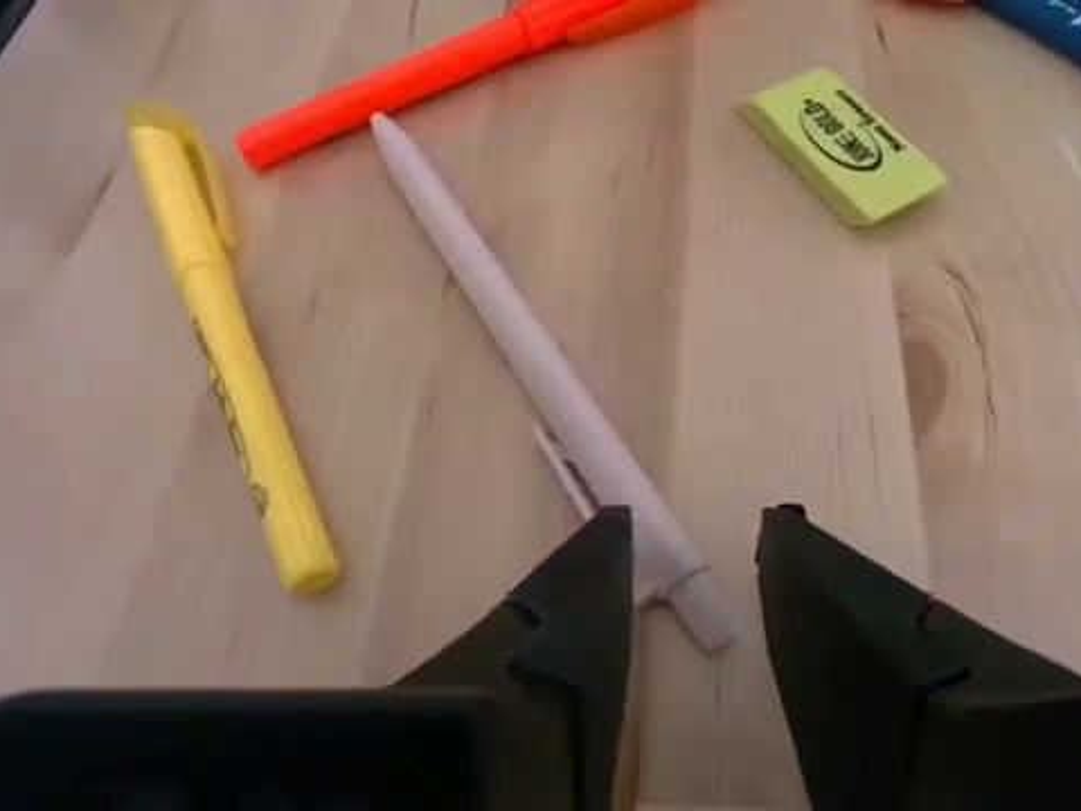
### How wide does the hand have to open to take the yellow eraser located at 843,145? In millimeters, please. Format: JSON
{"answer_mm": 22}

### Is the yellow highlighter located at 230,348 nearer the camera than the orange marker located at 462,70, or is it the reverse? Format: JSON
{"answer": "yellow highlighter"}

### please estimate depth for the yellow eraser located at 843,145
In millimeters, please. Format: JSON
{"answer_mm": 154}

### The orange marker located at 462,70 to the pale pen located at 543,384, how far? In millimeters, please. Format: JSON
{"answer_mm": 94}

